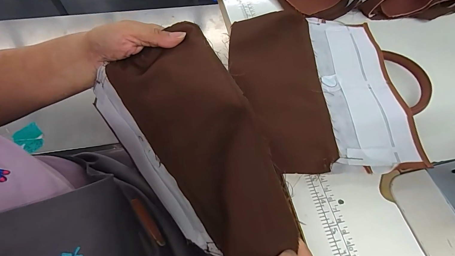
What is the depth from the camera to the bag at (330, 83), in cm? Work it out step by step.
Opposite edges: (238, 86), (432, 88)
Physical size across the line of sight ≈ 26.4 cm
Size in pixels = sqrt((432 - 238)^2 + (88 - 86)^2) = 194 px
Focal length ≈ 240 px
Depth = focal length * physical size / size in pixels = 240 * 26.4 / 194 = 32.7 cm
